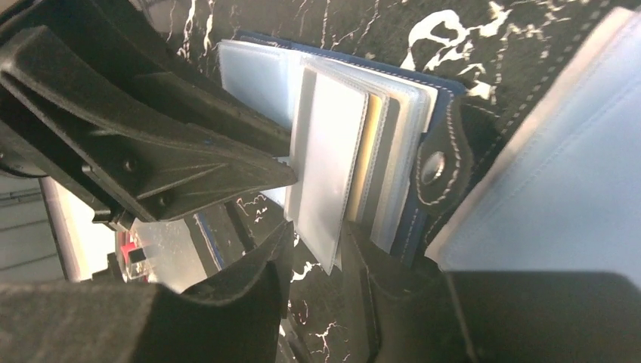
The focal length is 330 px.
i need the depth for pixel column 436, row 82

Estimated at 0.12 meters.

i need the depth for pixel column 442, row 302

Estimated at 0.04 meters.

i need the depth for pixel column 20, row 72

Estimated at 0.10 meters.

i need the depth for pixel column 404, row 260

Estimated at 0.15 meters.

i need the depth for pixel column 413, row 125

Estimated at 0.12 meters.

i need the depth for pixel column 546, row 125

Estimated at 0.09 meters.

